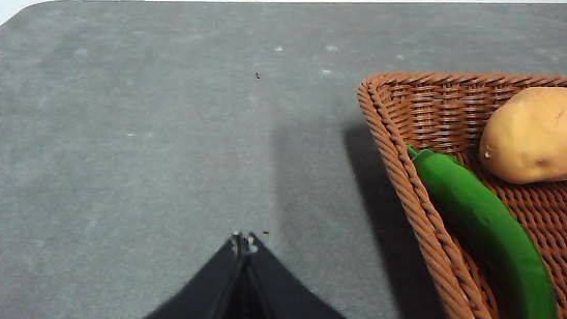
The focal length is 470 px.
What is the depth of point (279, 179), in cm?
35.5
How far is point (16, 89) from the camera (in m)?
0.48
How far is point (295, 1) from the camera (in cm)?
74.0
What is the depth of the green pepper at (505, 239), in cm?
26.3
